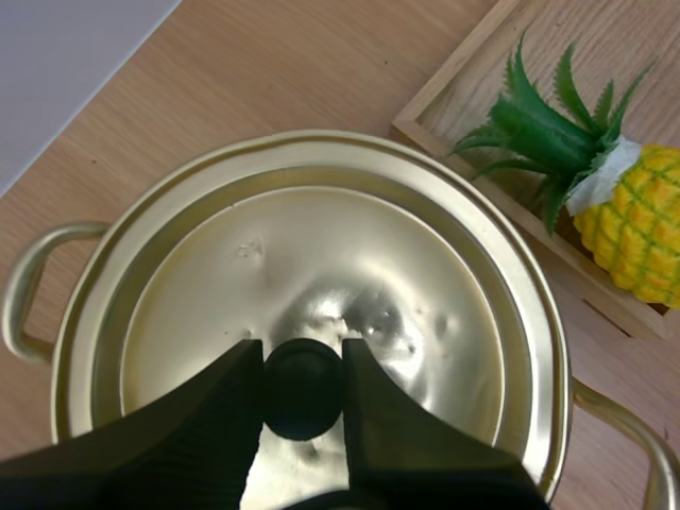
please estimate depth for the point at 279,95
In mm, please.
230 mm.

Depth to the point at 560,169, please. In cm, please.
17 cm.

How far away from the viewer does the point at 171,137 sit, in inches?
9 in.

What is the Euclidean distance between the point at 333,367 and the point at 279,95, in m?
0.17 m.

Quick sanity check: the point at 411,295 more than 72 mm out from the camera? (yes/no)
Yes.

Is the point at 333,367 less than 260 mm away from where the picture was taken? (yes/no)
Yes.

